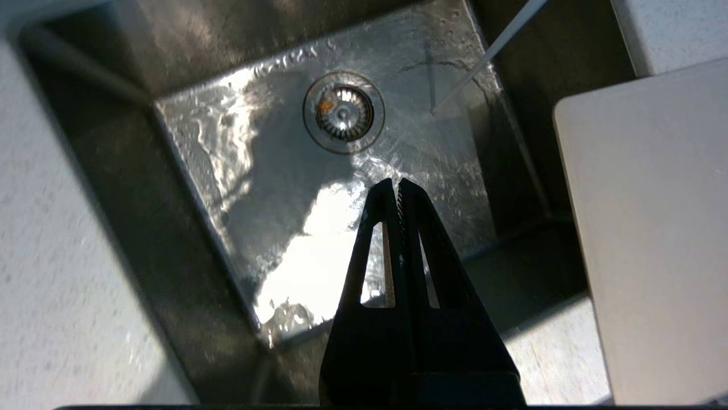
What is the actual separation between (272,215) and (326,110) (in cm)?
16.7

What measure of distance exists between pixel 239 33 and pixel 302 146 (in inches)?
6.23

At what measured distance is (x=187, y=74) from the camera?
18.34 inches

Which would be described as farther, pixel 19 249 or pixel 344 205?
pixel 344 205

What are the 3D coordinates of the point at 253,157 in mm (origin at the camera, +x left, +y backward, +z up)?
(148, -512, 78)

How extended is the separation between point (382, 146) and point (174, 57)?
28.1 centimetres

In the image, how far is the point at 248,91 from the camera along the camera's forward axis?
1.687 ft

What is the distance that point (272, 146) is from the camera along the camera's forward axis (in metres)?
0.515

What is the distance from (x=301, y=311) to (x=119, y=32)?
0.380 metres

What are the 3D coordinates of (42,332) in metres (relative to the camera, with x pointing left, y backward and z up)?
(0.242, -0.281, -0.090)

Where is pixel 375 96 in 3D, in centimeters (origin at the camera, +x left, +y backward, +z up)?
(-2.2, -53.6, 17.0)

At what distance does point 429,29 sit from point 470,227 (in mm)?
304

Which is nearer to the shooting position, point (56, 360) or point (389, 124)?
point (56, 360)

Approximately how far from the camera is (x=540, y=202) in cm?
55.3

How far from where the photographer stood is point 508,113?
0.555 metres

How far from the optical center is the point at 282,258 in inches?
20.10

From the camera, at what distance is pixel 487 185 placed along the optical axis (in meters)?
0.548

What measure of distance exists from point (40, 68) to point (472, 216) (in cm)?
50.8

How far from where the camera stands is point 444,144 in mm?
544

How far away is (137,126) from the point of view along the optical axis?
1.451ft

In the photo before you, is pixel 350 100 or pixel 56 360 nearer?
pixel 56 360
